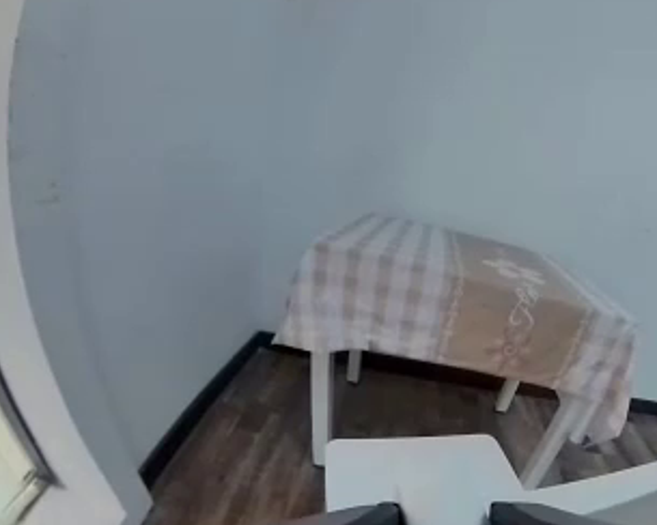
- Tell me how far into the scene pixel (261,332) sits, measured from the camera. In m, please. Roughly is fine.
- Close to 1.62 m.
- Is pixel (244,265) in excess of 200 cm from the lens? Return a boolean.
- false
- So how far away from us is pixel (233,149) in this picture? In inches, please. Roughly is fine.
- The camera is 47 in from pixel (233,149).
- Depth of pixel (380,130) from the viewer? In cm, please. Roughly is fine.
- 126 cm or so.
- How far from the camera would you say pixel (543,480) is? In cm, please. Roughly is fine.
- It's roughly 82 cm from the lens.
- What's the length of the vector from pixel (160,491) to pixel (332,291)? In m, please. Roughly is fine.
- Around 0.83 m, point to point.
